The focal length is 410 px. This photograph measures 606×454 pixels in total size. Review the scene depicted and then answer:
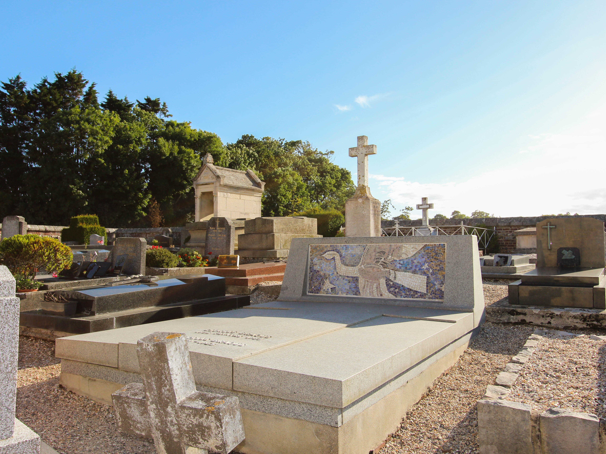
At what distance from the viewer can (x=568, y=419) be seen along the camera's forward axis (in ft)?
7.09

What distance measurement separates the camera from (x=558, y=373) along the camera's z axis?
3082 mm

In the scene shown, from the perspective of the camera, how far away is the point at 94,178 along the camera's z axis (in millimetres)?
25563

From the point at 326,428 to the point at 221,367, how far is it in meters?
0.76

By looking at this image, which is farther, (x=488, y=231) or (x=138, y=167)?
(x=138, y=167)

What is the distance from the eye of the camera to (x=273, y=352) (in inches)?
110

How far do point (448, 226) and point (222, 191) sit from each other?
8.94 meters

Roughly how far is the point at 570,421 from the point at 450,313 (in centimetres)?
215

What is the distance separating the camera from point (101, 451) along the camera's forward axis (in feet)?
8.53

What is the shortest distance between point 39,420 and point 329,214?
16.6m

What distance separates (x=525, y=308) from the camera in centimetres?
532

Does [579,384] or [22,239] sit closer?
[579,384]

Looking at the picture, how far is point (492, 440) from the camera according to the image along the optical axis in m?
2.33

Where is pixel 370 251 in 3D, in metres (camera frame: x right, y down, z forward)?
(0.83, 0.30, 5.12)

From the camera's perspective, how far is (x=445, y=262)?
4701mm

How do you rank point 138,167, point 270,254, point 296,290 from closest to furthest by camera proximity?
1. point 296,290
2. point 270,254
3. point 138,167

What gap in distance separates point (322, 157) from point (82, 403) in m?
39.6

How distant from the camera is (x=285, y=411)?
2.33 metres

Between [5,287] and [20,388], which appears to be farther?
[20,388]

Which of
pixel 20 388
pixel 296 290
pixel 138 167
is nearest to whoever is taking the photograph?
pixel 20 388

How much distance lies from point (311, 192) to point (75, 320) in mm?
34387

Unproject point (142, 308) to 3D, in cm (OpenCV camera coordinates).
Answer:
(-189, 96, 488)

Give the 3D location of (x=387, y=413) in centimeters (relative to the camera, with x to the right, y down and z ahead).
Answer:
(55, 120, 265)
